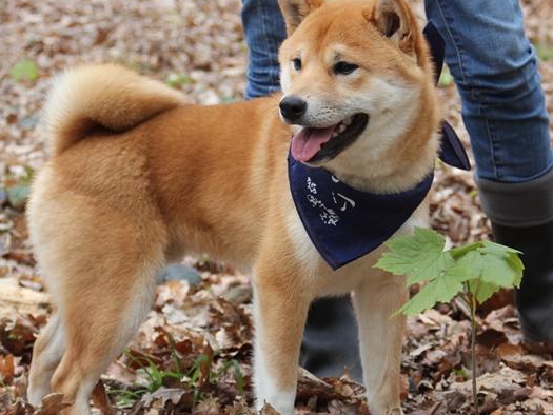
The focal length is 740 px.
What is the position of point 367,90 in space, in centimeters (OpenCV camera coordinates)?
(30, -39, 242)

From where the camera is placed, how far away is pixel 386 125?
2.47 metres

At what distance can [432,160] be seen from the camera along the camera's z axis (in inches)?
103

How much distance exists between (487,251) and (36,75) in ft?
20.9

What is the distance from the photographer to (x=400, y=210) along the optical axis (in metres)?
2.51

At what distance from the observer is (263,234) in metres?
2.74

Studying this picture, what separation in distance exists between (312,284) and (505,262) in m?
1.01

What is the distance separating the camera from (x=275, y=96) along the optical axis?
2926 millimetres

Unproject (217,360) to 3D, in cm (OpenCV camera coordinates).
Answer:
(-27, 69, 332)

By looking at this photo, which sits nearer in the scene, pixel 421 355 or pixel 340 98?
pixel 340 98

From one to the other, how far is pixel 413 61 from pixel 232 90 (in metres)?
4.41

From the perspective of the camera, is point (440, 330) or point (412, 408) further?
point (440, 330)

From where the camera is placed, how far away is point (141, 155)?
9.66ft

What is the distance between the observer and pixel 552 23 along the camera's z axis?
807 centimetres

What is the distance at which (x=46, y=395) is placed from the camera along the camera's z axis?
9.30 feet

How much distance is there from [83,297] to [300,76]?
1.19 m

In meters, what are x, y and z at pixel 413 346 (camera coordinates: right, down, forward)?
(0.62, 0.63, 3.35)

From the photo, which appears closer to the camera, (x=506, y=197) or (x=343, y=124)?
(x=343, y=124)

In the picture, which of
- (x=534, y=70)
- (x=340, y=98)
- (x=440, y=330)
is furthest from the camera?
(x=440, y=330)

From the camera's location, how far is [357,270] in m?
2.64

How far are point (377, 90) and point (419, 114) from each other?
21 cm

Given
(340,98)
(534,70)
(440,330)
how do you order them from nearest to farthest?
(340,98) < (534,70) < (440,330)

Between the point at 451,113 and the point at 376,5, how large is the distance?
373 cm
